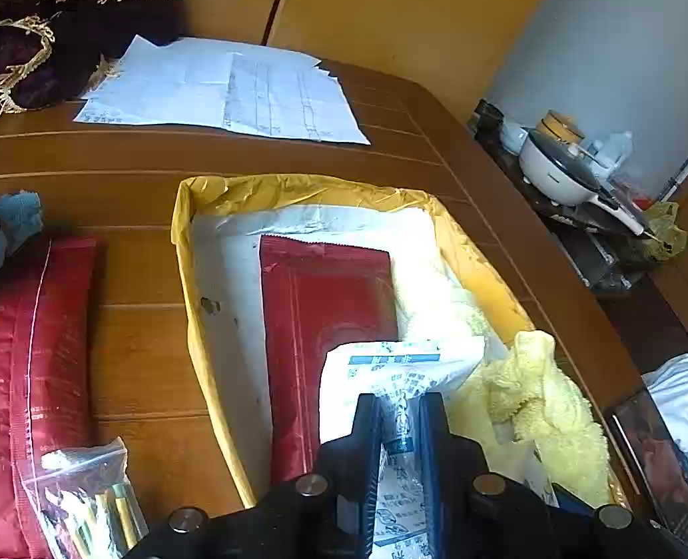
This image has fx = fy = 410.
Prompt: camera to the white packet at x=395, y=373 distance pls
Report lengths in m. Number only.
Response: 0.109

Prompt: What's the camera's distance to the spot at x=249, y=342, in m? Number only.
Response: 0.208

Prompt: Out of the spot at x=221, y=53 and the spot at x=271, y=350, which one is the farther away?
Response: spot at x=221, y=53

